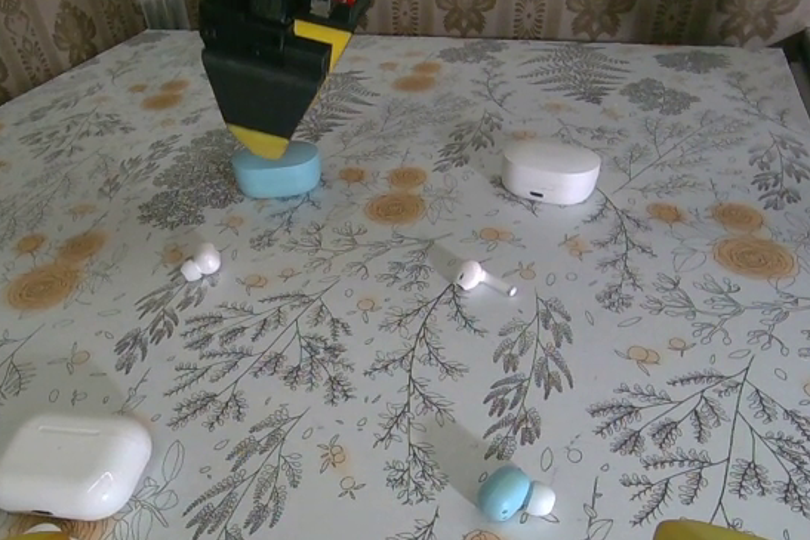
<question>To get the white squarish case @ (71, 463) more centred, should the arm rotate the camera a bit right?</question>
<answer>no</answer>
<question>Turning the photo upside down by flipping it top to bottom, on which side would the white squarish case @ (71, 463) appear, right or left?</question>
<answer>left</answer>
